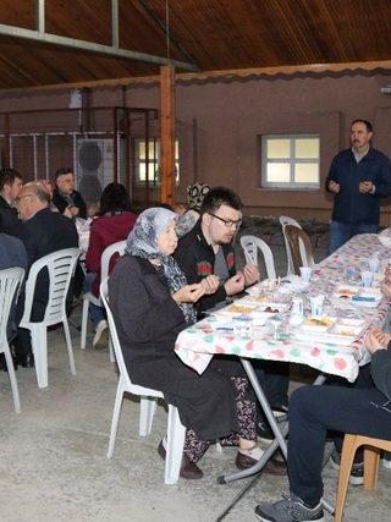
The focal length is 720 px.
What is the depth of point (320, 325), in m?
3.129
